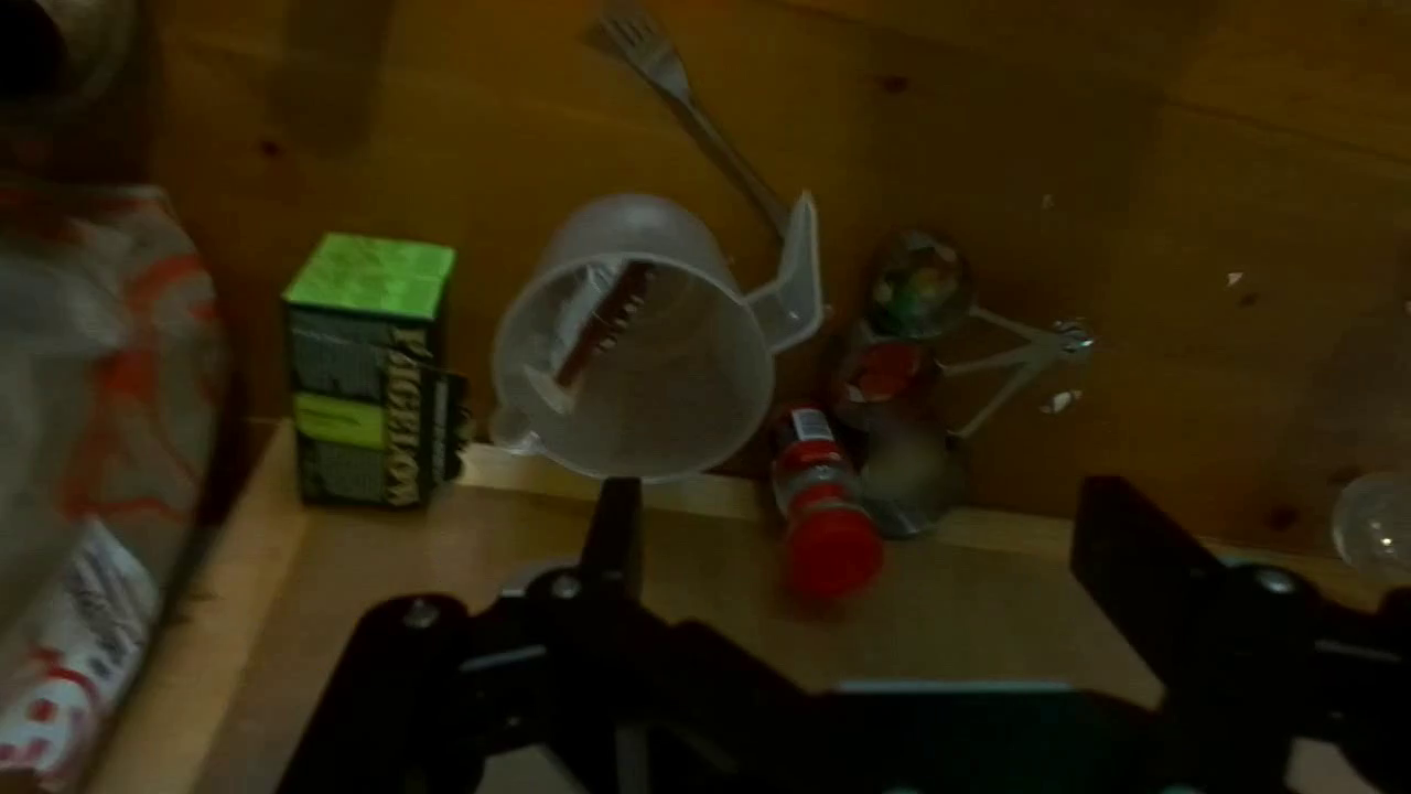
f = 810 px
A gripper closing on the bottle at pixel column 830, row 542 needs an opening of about 4.9 cm.
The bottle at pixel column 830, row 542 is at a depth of 44.6 cm.
